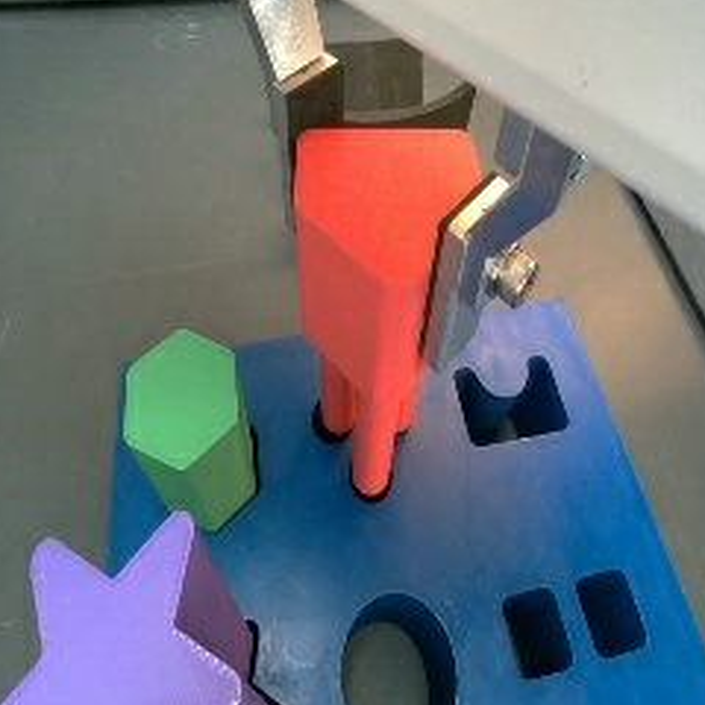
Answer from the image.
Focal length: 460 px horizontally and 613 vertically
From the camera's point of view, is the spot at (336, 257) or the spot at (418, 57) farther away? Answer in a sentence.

Comparing the spot at (418, 57) with the spot at (336, 257), the object at greater depth is the spot at (418, 57).

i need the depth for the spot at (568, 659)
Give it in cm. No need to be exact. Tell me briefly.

The spot at (568, 659) sits 18 centimetres from the camera.

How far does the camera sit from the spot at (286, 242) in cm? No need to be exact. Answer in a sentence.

The range from the camera to the spot at (286, 242) is 32 centimetres.

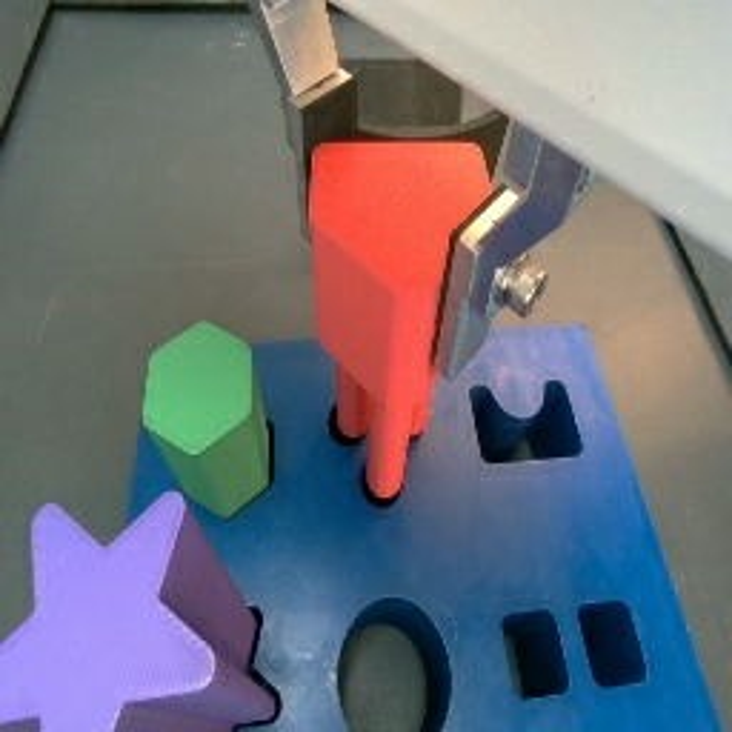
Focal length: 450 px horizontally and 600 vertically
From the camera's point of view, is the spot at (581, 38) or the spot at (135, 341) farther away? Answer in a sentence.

Comparing the spot at (135, 341) with the spot at (581, 38), the object at greater depth is the spot at (135, 341).

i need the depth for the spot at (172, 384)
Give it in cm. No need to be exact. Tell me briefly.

The spot at (172, 384) sits 16 centimetres from the camera.

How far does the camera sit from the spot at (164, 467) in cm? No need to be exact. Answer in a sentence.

The range from the camera to the spot at (164, 467) is 20 centimetres.

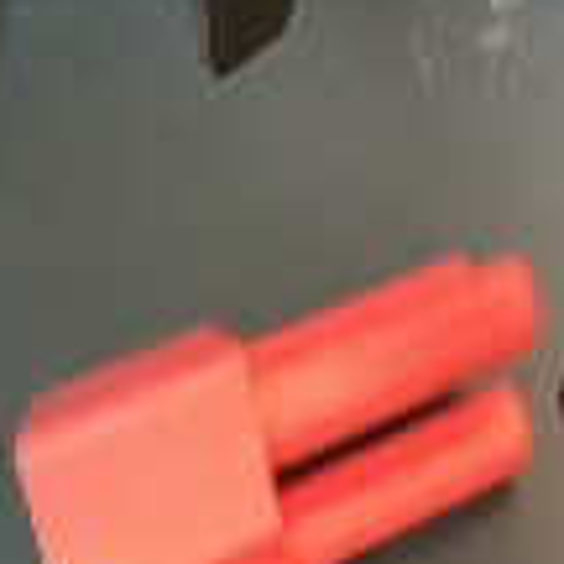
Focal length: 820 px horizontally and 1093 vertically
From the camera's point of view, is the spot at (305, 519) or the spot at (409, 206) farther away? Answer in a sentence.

Comparing the spot at (409, 206) with the spot at (305, 519), the object at greater depth is the spot at (409, 206).

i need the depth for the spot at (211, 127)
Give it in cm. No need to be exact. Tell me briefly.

The spot at (211, 127) sits 26 centimetres from the camera.

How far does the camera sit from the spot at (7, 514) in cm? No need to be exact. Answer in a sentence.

The range from the camera to the spot at (7, 514) is 20 centimetres.

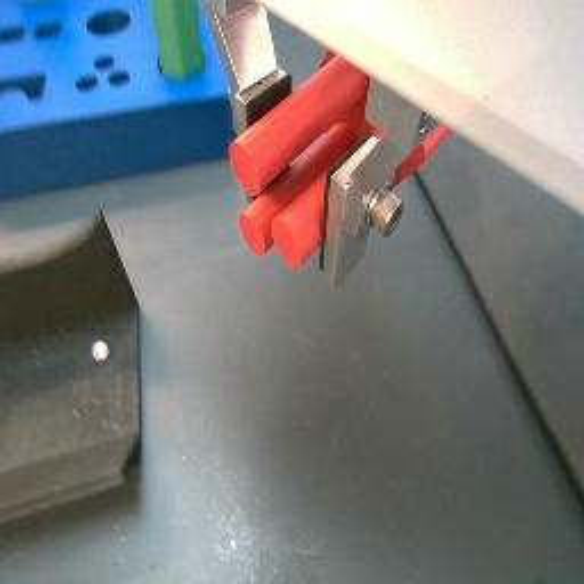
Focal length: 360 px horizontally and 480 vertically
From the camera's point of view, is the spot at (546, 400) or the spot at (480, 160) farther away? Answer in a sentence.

Comparing the spot at (480, 160) with the spot at (546, 400), the object at greater depth is the spot at (480, 160).

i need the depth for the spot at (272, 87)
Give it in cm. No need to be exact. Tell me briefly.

The spot at (272, 87) sits 14 centimetres from the camera.

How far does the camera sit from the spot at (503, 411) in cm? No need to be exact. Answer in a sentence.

The range from the camera to the spot at (503, 411) is 23 centimetres.

